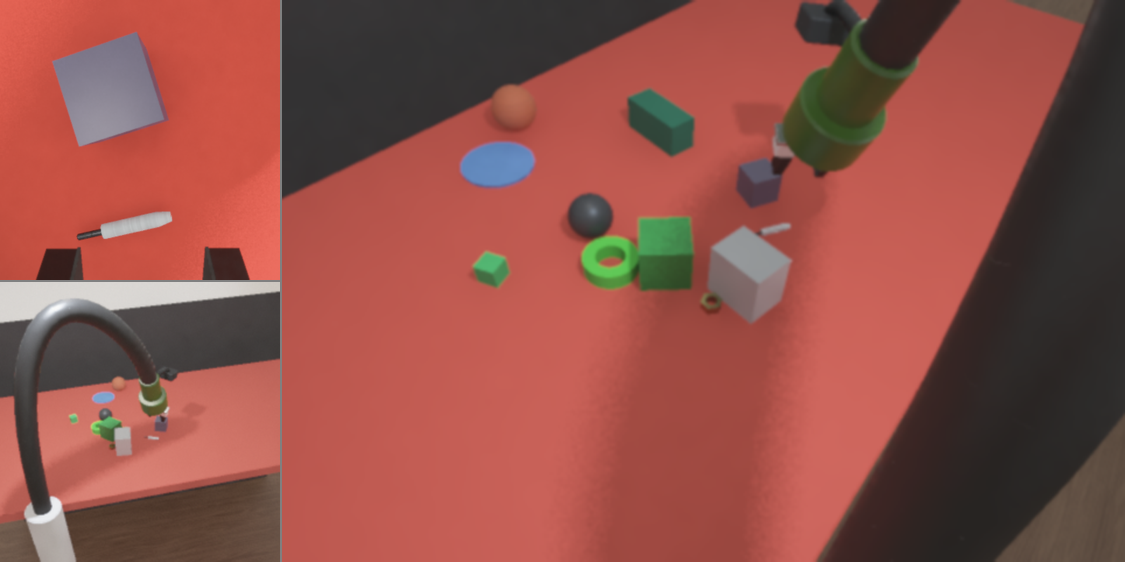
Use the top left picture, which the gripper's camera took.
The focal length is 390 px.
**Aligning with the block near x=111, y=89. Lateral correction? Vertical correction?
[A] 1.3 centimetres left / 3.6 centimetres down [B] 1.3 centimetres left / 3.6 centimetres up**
B

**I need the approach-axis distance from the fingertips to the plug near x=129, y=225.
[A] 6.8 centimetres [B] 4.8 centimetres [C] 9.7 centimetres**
A

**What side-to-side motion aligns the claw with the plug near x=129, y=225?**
0.7 centimetres left

